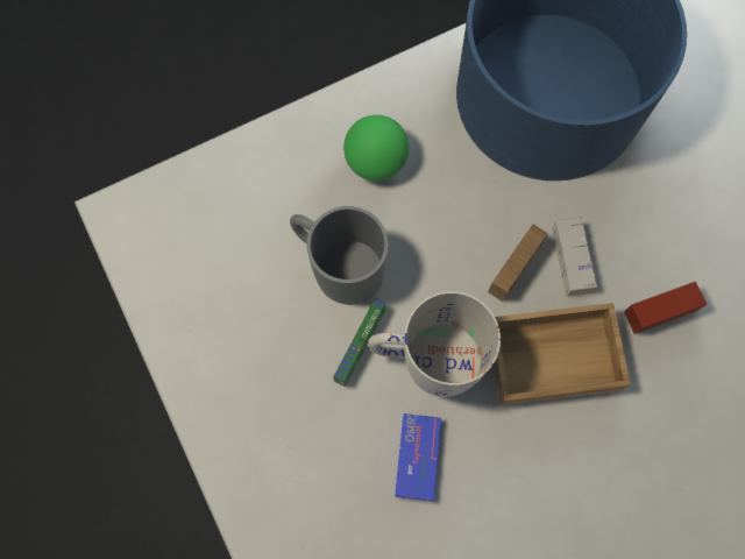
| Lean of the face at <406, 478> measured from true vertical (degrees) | 90 degrees |
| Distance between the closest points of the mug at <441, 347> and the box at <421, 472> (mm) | 20 mm |
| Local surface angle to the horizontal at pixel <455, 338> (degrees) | 0 degrees |
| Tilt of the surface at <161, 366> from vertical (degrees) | 90 degrees |
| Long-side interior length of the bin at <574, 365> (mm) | 109 mm |
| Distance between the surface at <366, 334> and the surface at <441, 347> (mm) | 78 mm |
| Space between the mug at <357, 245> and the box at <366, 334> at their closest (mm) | 7 mm |
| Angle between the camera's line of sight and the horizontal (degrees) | 74 degrees |
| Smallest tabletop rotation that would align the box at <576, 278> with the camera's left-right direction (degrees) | 82 degrees |
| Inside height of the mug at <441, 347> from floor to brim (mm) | 97 mm |
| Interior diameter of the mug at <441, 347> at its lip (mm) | 80 mm |
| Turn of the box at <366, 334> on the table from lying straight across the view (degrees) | 63 degrees |
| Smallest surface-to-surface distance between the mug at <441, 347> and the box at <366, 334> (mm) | 12 mm |
